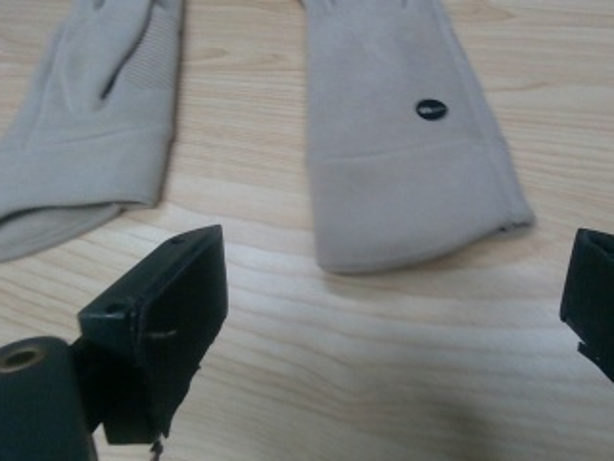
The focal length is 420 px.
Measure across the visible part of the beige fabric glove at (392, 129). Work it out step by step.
True span ~ 8.5 cm
Edge pixels: (310, 139), (493, 119)
Apparent span = sqrt((493 - 310)**2 + (139 - 119)**2) = 184 px
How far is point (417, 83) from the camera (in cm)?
19.9
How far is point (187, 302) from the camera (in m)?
0.078
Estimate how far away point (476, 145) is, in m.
0.180
